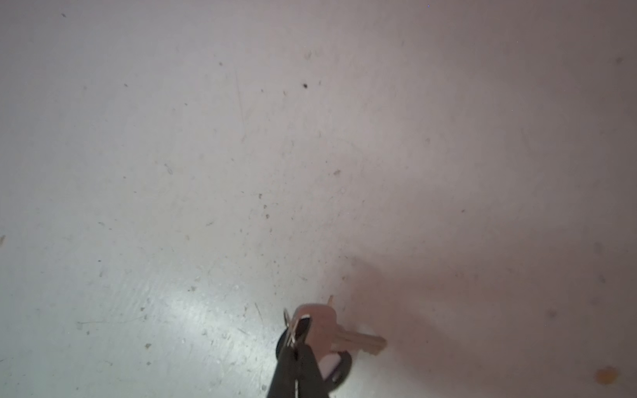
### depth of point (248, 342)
13.4 cm

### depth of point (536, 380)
11.5 cm

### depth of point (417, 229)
12.8 cm

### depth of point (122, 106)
16.4 cm

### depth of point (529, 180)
12.4 cm

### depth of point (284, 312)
12.9 cm

